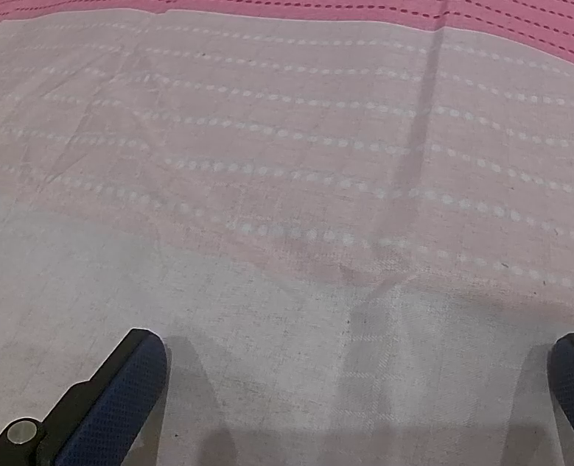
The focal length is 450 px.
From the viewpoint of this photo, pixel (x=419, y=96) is 6.3 inches away.
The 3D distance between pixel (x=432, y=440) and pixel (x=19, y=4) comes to 14.7 inches.
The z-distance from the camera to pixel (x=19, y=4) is 10.8 inches.
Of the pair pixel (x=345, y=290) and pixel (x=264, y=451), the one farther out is pixel (x=345, y=290).
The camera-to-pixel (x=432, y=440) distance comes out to 3.8 inches.
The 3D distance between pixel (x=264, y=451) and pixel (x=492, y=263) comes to 3.2 inches.
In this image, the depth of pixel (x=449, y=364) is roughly 4.2 inches.
